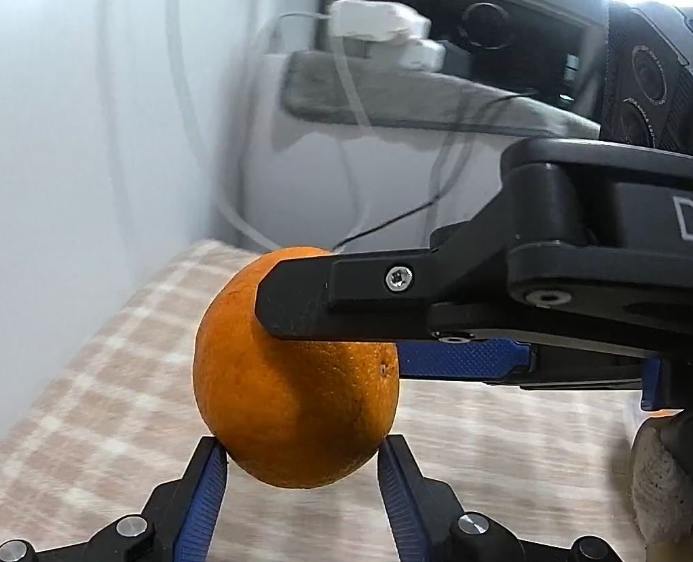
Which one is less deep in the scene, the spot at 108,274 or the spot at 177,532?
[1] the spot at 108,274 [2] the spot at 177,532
[2] the spot at 177,532

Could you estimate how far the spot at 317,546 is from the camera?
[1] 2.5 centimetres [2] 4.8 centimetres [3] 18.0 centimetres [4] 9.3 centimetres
[3] 18.0 centimetres

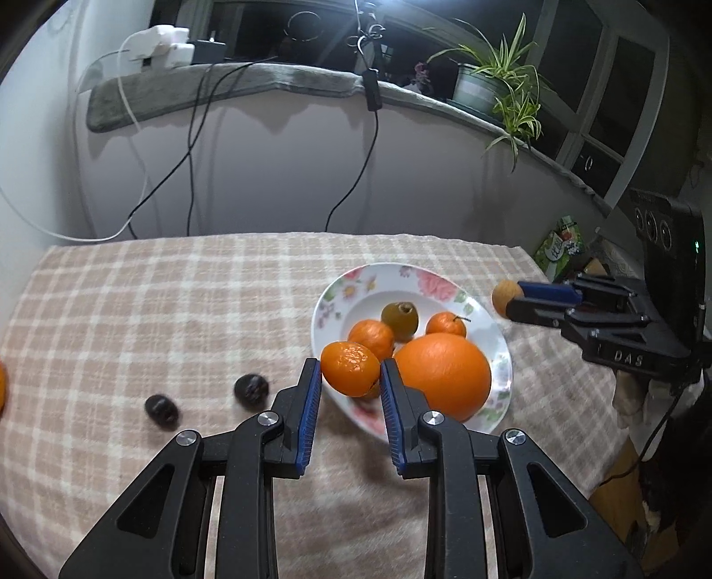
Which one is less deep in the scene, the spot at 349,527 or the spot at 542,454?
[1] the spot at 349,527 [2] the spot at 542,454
[2] the spot at 542,454

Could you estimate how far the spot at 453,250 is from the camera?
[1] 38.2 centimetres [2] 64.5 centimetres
[1] 38.2 centimetres

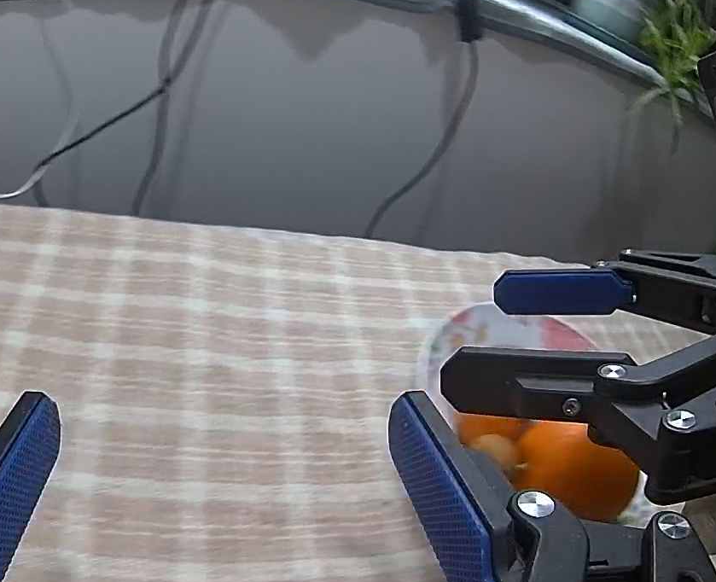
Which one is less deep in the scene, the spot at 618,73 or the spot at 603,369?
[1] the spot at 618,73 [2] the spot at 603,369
[2] the spot at 603,369

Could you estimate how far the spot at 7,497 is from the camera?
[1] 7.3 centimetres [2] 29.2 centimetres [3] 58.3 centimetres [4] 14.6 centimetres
[1] 7.3 centimetres

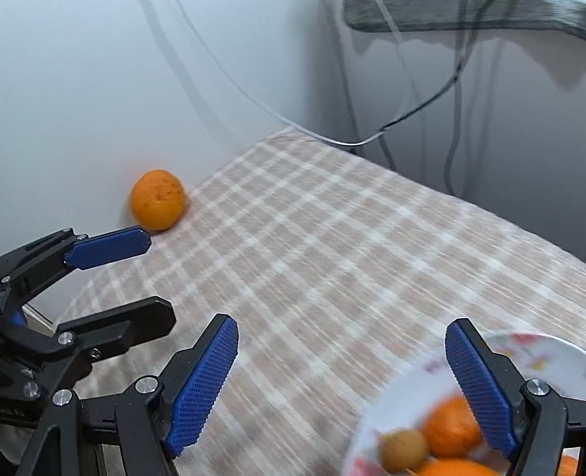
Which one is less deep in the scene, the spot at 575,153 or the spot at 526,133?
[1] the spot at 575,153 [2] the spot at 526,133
[1] the spot at 575,153

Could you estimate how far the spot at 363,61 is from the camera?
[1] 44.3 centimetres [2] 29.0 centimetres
[1] 44.3 centimetres

